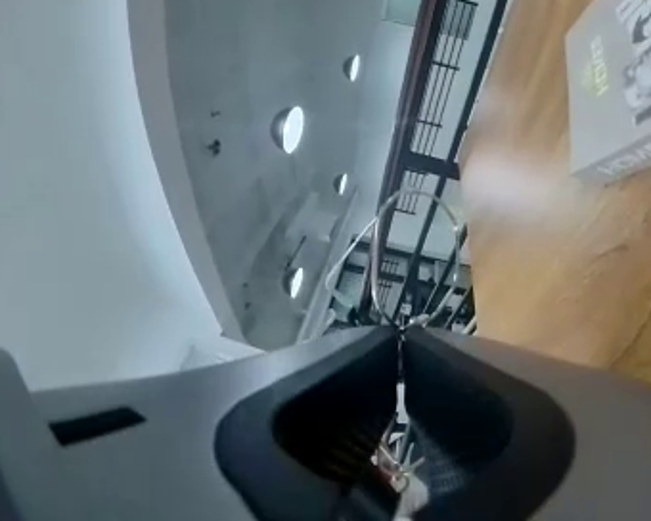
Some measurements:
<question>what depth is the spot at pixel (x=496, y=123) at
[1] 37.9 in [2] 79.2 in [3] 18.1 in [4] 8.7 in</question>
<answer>[3]</answer>
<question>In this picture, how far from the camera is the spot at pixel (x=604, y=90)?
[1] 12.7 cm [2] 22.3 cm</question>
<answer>[1]</answer>
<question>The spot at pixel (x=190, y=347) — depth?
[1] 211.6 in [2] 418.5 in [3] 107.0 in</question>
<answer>[3]</answer>
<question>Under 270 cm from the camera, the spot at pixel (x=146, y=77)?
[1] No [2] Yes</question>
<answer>[2]</answer>
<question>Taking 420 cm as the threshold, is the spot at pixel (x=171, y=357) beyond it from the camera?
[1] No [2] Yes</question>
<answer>[1]</answer>
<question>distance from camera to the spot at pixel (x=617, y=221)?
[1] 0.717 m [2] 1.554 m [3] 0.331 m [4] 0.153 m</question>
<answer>[4]</answer>
